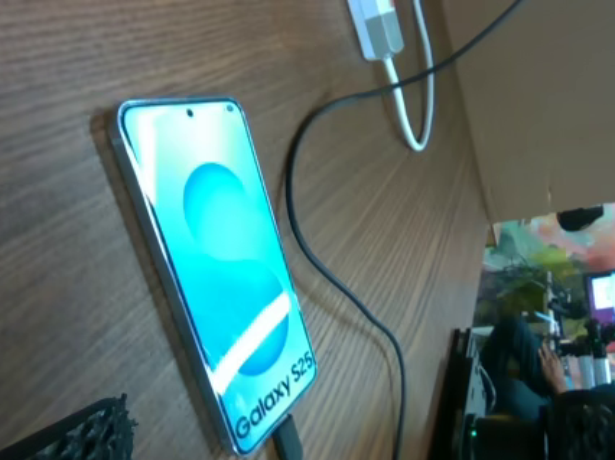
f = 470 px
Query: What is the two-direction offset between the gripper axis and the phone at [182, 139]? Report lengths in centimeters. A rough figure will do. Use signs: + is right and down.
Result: -7, -4
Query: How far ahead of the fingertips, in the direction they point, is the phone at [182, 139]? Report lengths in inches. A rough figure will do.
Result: 4
